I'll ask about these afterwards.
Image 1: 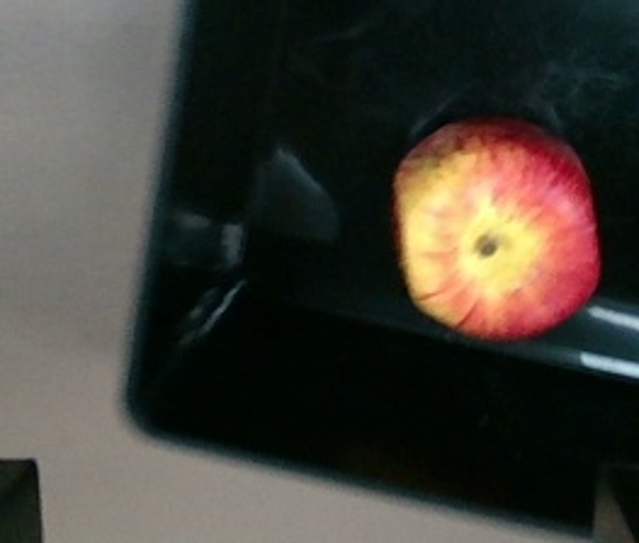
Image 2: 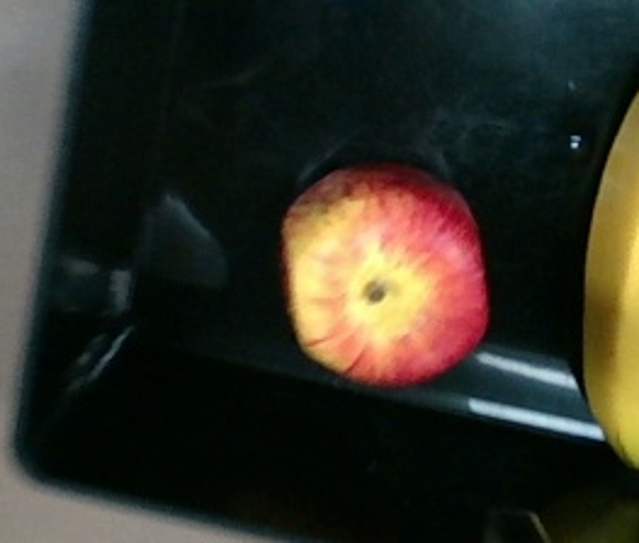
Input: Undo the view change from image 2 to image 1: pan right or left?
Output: Right
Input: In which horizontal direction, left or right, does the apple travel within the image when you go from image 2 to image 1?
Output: Right
